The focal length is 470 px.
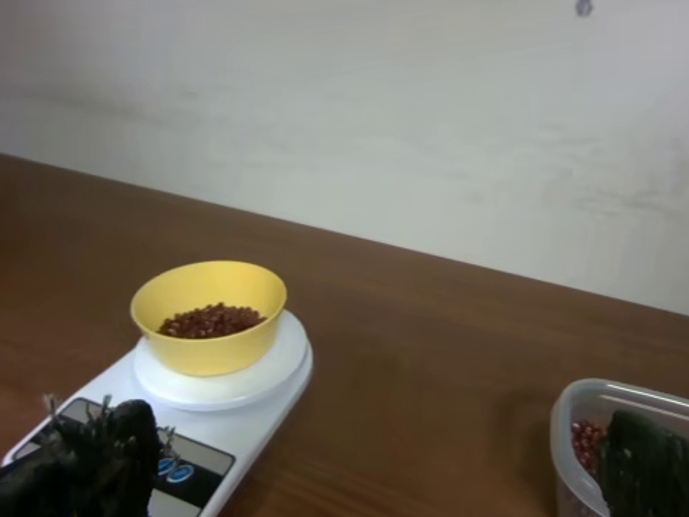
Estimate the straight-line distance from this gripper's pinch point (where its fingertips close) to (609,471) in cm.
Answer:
4.6

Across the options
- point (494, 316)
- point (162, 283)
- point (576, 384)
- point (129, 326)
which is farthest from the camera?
point (494, 316)

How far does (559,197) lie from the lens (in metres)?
0.576

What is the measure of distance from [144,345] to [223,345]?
0.342 ft

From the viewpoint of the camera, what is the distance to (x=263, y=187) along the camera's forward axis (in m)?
0.745

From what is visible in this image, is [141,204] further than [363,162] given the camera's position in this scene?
Yes

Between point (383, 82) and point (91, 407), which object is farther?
point (383, 82)

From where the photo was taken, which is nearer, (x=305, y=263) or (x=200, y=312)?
(x=200, y=312)

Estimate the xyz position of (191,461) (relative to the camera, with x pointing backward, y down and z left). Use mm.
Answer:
(-328, 139, 104)

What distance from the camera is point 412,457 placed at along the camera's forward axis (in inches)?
14.21

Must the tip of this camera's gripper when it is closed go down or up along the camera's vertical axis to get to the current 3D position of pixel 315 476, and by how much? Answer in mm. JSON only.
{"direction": "down", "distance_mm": 125}

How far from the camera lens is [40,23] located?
31.01 inches

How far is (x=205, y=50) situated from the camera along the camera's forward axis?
2.271 feet

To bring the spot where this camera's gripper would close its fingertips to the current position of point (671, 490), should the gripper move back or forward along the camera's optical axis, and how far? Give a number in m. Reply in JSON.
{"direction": "back", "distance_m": 0.025}

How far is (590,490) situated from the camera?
0.258 m

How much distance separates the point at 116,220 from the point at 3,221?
0.142m

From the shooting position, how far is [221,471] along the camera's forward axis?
1.055 feet

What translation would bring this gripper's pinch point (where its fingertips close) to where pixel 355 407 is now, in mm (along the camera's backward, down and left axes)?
(-312, 95, -2)

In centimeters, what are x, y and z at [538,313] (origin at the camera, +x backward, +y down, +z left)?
(-55.4, 6.8, -23.9)

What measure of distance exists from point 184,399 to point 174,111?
0.539 metres

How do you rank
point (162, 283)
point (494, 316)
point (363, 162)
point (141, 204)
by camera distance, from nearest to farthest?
point (162, 283) → point (494, 316) → point (363, 162) → point (141, 204)

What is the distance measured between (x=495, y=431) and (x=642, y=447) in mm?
340

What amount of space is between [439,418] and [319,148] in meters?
0.428

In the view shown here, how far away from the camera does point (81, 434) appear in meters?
0.079

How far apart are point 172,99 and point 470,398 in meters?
0.626

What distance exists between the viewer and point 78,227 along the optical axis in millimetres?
688

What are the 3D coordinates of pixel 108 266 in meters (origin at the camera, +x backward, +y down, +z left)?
(-0.596, 0.010, 0.288)
